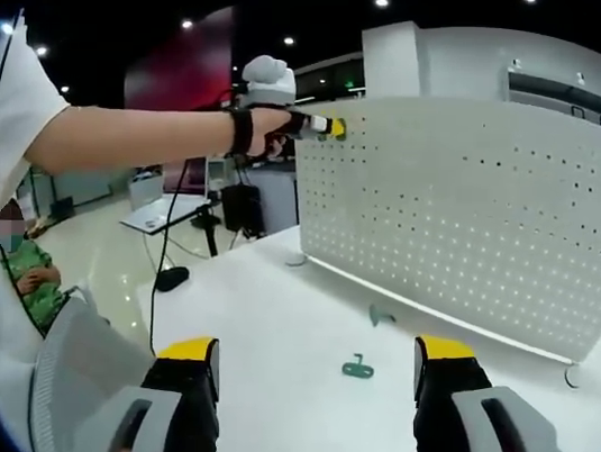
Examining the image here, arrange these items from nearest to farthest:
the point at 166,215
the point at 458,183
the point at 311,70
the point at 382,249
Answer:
the point at 458,183, the point at 382,249, the point at 166,215, the point at 311,70

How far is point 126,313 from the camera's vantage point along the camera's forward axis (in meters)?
1.486

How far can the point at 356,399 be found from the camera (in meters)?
0.240

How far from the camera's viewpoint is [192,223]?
3.315 m

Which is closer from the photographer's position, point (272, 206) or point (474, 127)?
point (474, 127)

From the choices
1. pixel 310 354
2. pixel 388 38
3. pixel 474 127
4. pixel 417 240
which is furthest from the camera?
pixel 388 38

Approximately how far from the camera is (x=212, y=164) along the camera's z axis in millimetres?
5266

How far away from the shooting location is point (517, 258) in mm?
233

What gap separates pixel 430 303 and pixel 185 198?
0.847 meters

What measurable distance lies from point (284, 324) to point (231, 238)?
99.30 inches

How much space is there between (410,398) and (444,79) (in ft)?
9.668

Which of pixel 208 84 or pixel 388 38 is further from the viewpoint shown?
pixel 388 38

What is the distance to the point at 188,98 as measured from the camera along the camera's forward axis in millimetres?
606

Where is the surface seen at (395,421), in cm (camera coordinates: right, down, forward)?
(11.1, 23.8, 19.8)

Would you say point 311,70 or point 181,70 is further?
point 311,70

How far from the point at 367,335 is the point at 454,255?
19.2 cm

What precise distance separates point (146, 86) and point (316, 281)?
2.980 feet

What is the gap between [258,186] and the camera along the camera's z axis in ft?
8.984

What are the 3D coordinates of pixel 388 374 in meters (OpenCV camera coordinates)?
(0.120, 0.210, 0.269)

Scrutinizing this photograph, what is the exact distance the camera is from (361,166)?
16.31 inches

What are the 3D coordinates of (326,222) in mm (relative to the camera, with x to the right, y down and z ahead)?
(57, -9, 526)

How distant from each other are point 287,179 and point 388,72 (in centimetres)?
172.6

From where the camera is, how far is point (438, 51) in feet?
6.031
